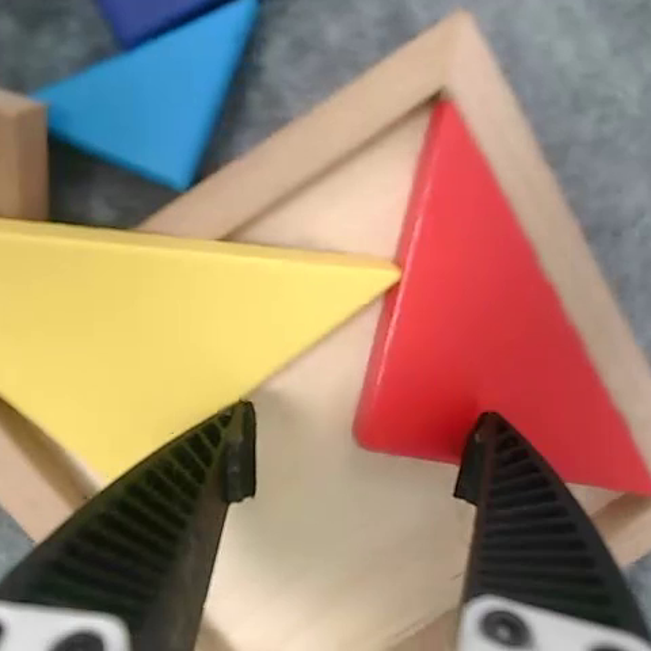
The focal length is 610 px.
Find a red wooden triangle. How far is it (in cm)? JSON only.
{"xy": [476, 338], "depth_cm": 12.5}
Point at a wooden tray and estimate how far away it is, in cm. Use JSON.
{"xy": [343, 556], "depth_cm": 13.9}
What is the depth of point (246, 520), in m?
0.134
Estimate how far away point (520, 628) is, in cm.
7.0
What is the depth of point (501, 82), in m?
0.117
